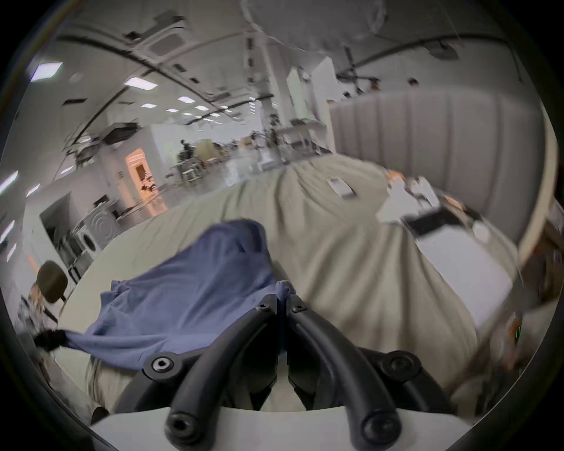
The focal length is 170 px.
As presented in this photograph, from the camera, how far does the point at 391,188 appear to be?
39.6cm

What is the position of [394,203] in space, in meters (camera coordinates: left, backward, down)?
(-0.265, -0.337, -0.052)

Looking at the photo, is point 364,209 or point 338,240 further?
point 364,209

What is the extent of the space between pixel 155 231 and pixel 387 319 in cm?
87.9

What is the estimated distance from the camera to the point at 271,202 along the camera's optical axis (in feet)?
1.684

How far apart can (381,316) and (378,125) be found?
71.4 centimetres

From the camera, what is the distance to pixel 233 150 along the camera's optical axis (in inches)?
222.77

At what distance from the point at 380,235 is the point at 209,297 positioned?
0.329 metres

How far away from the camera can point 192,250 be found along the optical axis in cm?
36.7

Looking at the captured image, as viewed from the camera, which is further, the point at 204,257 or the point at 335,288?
the point at 204,257

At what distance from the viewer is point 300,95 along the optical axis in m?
3.172

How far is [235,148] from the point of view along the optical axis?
5.668 metres

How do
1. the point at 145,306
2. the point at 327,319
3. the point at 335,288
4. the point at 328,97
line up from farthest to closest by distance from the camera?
1. the point at 328,97
2. the point at 145,306
3. the point at 335,288
4. the point at 327,319

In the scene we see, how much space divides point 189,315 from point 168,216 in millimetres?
699

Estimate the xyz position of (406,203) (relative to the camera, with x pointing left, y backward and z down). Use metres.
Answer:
(-0.293, -0.320, -0.053)

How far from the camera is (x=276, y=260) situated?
310mm

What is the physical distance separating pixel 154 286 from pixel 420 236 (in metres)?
0.596

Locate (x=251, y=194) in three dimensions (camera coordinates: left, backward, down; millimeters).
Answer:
(117, -615, -118)

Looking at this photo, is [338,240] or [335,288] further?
[338,240]

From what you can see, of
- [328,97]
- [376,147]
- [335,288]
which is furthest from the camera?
[328,97]

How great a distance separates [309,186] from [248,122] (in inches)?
277.35

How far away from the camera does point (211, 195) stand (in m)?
0.777

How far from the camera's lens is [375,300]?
0.189 m
